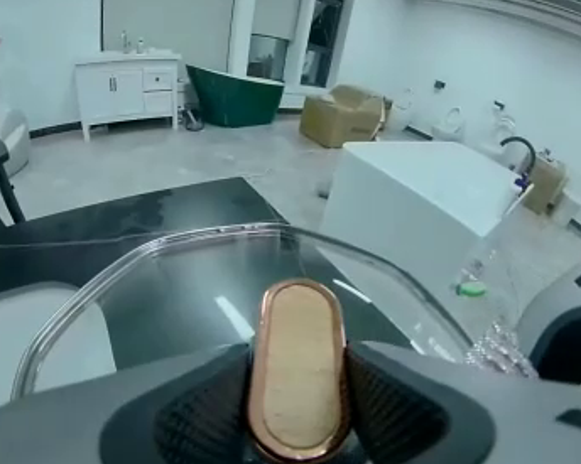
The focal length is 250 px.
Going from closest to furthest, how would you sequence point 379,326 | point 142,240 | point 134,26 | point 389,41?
1. point 379,326
2. point 142,240
3. point 134,26
4. point 389,41

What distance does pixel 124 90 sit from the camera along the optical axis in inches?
78.53

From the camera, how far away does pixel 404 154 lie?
1.21 metres

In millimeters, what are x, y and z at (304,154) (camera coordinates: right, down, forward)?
(143, -788, 2499)

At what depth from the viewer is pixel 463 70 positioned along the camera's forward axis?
10.651 feet

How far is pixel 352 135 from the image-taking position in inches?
110.62

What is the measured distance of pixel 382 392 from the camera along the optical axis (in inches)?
2.72

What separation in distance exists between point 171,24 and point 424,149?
3.02 meters

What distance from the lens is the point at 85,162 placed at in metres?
1.73

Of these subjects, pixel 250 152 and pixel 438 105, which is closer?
pixel 250 152

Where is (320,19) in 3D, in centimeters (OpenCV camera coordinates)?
(44.2, -329.4, 320.1)

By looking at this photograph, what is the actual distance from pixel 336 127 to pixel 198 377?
2877 mm

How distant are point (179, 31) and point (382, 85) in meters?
3.72

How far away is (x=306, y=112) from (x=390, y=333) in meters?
3.05

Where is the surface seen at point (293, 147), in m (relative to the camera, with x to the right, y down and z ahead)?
(0.024, -0.888, 2.583)

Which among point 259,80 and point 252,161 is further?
point 259,80

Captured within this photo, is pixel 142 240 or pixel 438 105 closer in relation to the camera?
pixel 142 240

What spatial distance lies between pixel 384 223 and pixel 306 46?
356.6 centimetres

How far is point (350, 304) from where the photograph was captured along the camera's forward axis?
0.20 m

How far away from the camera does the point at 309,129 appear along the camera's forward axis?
112.94 inches

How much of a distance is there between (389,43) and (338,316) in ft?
17.74

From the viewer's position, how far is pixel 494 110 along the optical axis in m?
3.11

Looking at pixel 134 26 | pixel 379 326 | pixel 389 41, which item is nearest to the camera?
pixel 379 326
